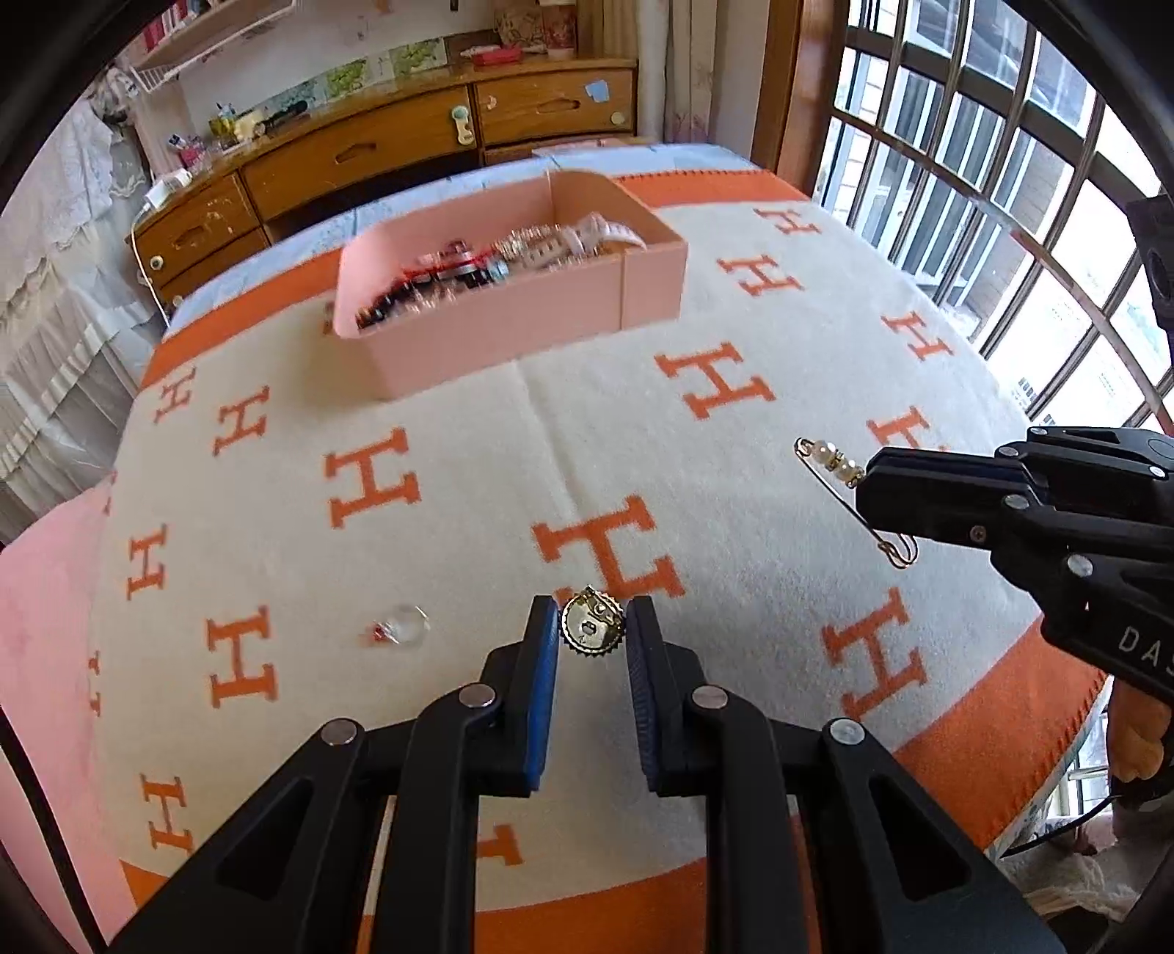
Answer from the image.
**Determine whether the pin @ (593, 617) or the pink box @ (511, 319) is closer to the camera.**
the pin

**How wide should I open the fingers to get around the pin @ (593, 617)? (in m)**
around 0.018 meters

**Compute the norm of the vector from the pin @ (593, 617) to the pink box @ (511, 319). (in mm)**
around 147 millimeters

